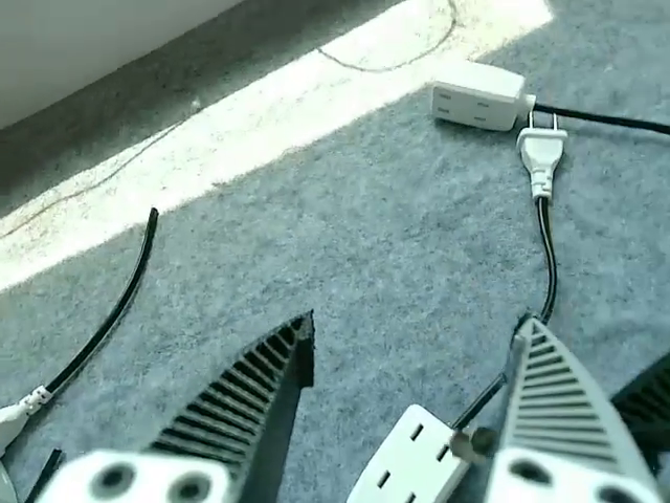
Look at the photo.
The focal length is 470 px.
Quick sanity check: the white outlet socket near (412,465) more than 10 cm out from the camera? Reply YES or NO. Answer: YES
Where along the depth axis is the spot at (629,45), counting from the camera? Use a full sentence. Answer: The photo places the spot at (629,45) at a depth of 28 cm.
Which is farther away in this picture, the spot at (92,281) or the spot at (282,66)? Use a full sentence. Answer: Of the spot at (92,281) and the spot at (282,66), the one farther from the camera is the spot at (282,66).
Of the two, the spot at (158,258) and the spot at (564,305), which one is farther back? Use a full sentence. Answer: Between the spot at (158,258) and the spot at (564,305), the greater distance from the camera belongs to the spot at (158,258).
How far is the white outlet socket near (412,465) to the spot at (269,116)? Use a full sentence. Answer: The direct distance between the white outlet socket near (412,465) and the spot at (269,116) works out to 24 cm.
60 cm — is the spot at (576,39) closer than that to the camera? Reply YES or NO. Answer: YES
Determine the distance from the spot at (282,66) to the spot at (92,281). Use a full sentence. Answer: Going straight from the spot at (282,66) to the spot at (92,281) covers 20 cm.
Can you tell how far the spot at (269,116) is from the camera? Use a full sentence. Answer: The depth of the spot at (269,116) is 33 cm.
